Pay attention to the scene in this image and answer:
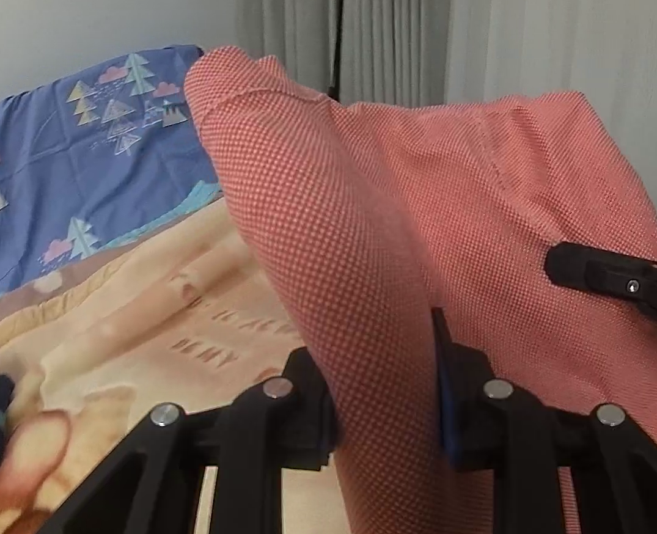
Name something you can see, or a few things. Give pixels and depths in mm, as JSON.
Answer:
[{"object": "bed", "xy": [141, 311], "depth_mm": 504}, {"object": "red garment", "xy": [447, 201], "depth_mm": 139}]

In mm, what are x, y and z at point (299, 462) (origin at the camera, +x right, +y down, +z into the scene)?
(-7, 41, 70)

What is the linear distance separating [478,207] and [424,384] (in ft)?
0.277

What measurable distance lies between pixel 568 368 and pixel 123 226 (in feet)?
3.191

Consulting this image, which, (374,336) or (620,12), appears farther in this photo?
(620,12)

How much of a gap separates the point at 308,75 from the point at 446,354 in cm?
126.0

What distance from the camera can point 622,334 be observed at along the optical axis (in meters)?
0.120

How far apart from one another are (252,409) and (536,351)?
0.351 feet

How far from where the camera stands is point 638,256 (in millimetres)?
111

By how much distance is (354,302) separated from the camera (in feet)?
0.271

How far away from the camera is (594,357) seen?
119mm

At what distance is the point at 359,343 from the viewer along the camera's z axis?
81 mm

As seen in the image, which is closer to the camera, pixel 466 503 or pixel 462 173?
pixel 466 503

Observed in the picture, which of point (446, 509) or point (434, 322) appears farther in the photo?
point (434, 322)

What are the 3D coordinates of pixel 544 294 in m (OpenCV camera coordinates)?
(0.083, 0.013, 0.128)

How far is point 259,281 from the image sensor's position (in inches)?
23.60

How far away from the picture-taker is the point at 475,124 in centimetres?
14.7

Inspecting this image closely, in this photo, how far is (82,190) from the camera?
819 millimetres
